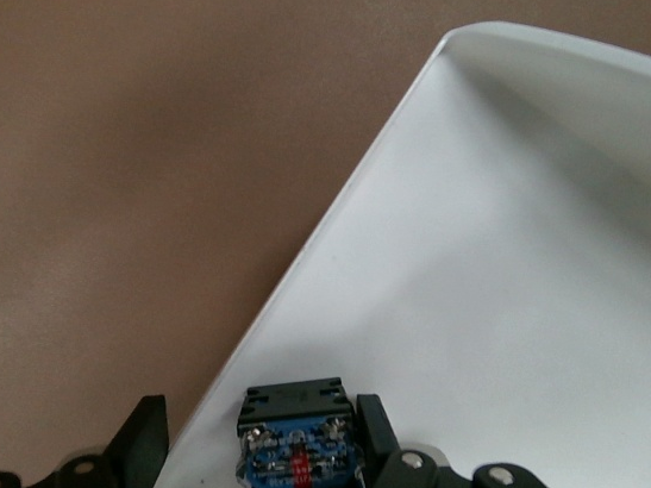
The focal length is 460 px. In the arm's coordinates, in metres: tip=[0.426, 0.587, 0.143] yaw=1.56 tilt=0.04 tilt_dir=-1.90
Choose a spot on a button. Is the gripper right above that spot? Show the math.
Button: at (295, 454)
Going straight down, the gripper lands at: (261, 413)
Gap right in the picture ≈ 0.012 m
Gap up in the picture ≈ -0.004 m
Picture right, in the arm's axes = (cos(yaw), sin(yaw)) = (cos(1.56), sin(1.56)) = (0.011, 1.000)
Picture up, in the arm's axes = (-sin(yaw), cos(yaw)) = (-1.000, 0.011)
Move = gap right × picture right + gap up × picture up = 0.012 × (0.011, 1.000) + (-0.004) × (-1.000, 0.011) = (0.004, 0.012) m
Goal = tip + move = (0.426, 0.587) + (0.004, 0.012) = (0.430, 0.599) m
Length of the move = √(0.004² + 0.012²) = 0.013 m
Lined up (within 0.02 m)? 0.013 < 0.02, so yes
